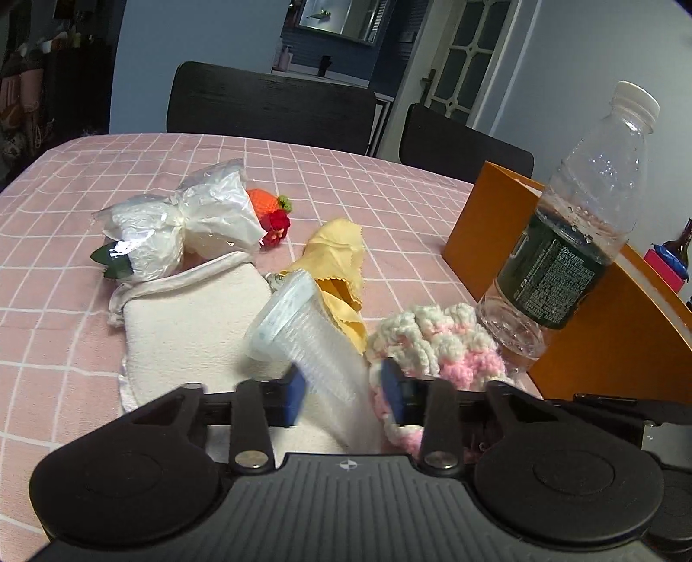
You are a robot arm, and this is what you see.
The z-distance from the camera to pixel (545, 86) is 82.7 centimeters.
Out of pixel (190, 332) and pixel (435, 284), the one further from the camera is pixel (435, 284).
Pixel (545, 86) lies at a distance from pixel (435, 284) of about 109.1 centimeters.
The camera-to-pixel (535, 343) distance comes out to 18.4 centimeters.
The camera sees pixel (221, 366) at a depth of 14.6 centimeters.
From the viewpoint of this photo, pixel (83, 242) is 19.8 centimeters away.
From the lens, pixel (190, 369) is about 14.1 centimeters away.
